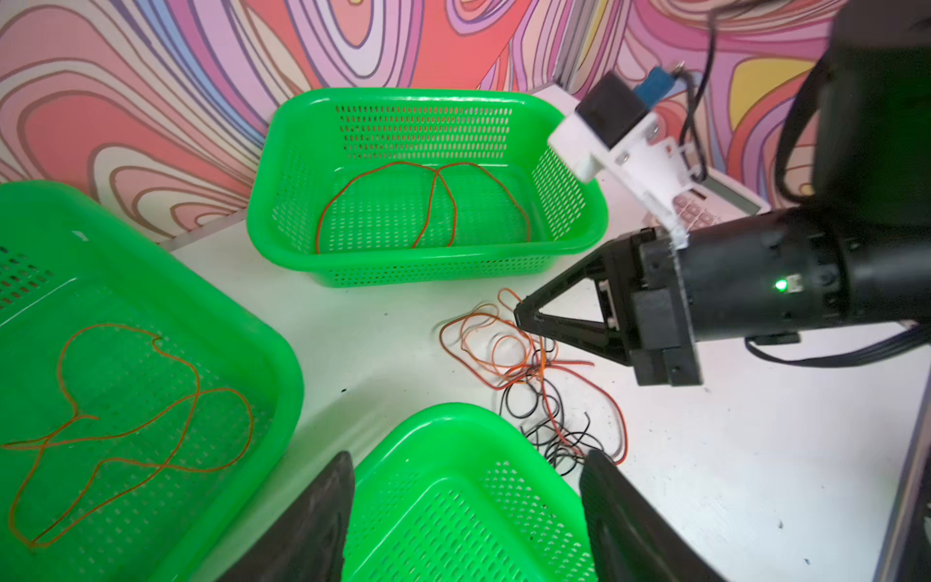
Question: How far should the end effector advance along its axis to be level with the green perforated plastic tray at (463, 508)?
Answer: That'd be 0.114 m.

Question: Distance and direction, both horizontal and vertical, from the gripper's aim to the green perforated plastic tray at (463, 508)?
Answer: Correction is 0.002 m to the left and 0.206 m down.

